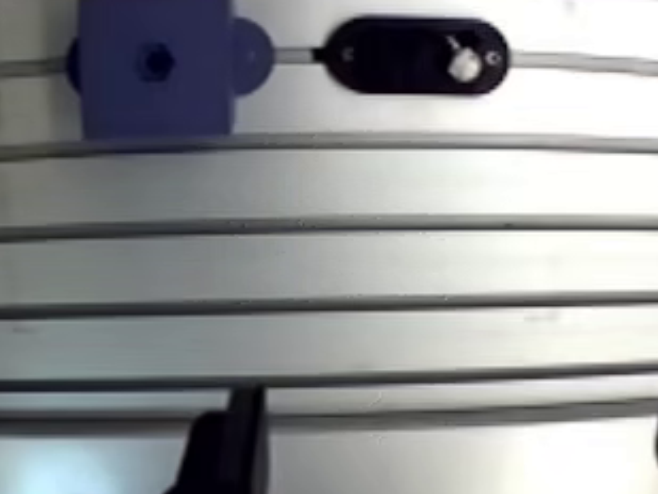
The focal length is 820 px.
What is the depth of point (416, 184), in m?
0.479
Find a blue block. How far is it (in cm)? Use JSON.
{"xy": [154, 62], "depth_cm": 38.9}
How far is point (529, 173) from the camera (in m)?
0.481
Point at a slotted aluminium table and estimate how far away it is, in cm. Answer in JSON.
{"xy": [386, 262], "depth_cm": 49.4}
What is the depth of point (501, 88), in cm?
46.3
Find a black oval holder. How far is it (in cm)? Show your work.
Position in the image: (418, 56)
Edges: (314, 53), (509, 58)
Span in the image = √((509 - 314)² + (58 - 53)²) = 195 px
Physical span ≈ 11.2 cm
Distance = focal length × physical span / span in the image = 820 × 11.2 / 195 = 47.1 cm
